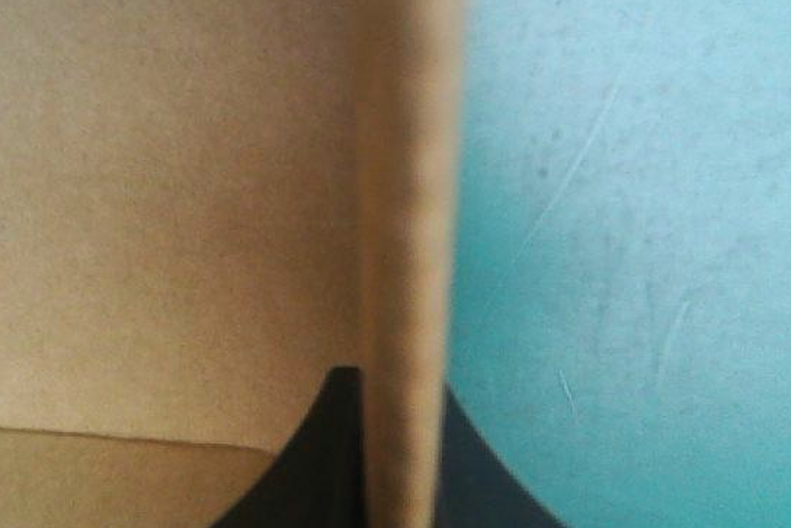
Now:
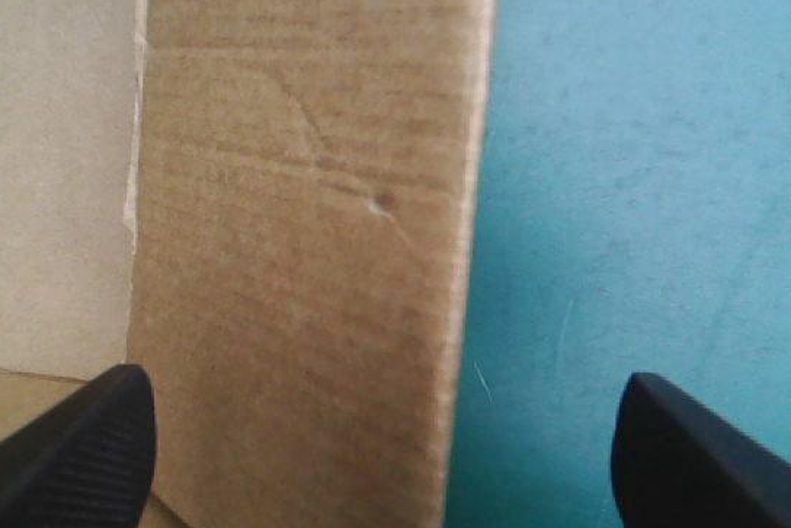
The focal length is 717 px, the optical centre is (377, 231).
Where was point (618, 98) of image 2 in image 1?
[763, 51]
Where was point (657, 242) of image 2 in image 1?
[788, 231]
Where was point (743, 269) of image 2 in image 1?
out of view
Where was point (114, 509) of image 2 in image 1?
on the gripper
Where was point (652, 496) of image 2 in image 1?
on the gripper
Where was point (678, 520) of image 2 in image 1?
on the gripper
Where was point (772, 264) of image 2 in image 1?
out of view
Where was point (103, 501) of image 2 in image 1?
on the gripper
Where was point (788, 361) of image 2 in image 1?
out of view
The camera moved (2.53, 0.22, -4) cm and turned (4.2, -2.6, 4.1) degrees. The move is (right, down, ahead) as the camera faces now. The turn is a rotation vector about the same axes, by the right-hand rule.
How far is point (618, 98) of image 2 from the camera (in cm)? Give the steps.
In image 1: (763, 51)
Lens distortion: small
With the camera's turn undone = (763, 51) rotated by (-4.2, 2.6, -4.1) degrees = (787, 74)
Shift in x = 787 - 618 = 169 px
Pixels from centre = 787 - 377 = 410 px
Depth = (focal length * move right - pixels from centre * move ahead) / shift = (717 * 2.53 - 410 * (-4)) / 169 = (1814.01 - (-1640)) / 169 = 3454.01 / 169 = 20.4 cm
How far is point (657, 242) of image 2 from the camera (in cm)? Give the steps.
In image 1: (788, 231)
Lens distortion: small
With the camera's turn undone = (788, 231) rotated by (-4.2, 2.6, -4.1) degrees = (834, 253)
Shift in x = 834 - 657 = 177 px
Pixels from centre = 834 - 377 = 457 px
Depth = (focal length * move right - pixels from centre * move ahead) / shift = (717 * 2.53 - 457 * (-4)) / 177 = (1814.01 - (-1828)) / 177 = 3642.01 / 177 = 20.6 cm
